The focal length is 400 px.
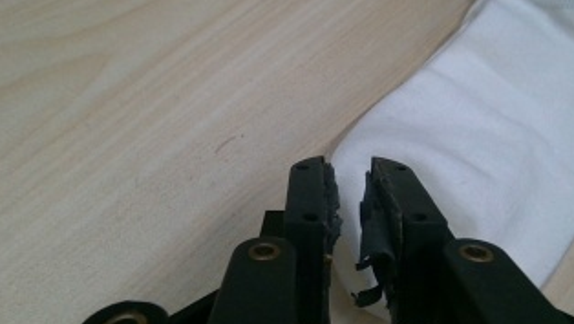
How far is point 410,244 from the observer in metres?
0.069

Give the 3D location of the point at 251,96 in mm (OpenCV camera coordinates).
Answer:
(-13, -25, 153)

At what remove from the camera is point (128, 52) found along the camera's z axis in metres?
0.157

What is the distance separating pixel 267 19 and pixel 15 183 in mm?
111

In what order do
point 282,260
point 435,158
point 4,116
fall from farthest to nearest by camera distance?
1. point 4,116
2. point 435,158
3. point 282,260

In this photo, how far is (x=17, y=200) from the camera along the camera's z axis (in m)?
0.129

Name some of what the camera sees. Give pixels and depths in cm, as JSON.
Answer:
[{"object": "sock", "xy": [520, 108], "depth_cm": 14.5}]

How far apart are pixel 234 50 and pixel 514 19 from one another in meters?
0.119

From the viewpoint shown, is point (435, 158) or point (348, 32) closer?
point (435, 158)

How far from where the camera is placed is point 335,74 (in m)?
0.160

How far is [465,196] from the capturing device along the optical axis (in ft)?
0.352

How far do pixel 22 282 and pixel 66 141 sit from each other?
0.047 m

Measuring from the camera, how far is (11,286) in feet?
0.389

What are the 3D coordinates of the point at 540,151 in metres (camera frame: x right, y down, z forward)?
(0.089, -0.004, 0.133)

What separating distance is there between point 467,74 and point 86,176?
0.144m

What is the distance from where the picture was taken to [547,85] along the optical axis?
151mm

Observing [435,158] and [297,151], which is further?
[297,151]

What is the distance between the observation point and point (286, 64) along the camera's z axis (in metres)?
0.160
